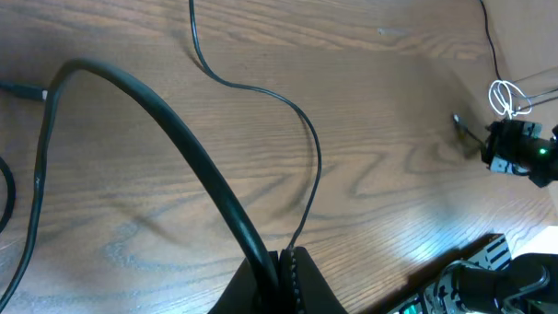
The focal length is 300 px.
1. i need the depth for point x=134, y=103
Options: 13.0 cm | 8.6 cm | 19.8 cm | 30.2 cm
30.2 cm
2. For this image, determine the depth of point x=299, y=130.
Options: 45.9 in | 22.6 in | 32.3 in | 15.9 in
15.9 in
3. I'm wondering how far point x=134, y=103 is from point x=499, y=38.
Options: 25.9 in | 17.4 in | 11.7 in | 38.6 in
38.6 in
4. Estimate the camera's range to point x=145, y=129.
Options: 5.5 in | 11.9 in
11.9 in
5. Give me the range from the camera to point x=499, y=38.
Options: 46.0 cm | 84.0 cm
84.0 cm
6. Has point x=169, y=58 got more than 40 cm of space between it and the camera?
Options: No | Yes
No
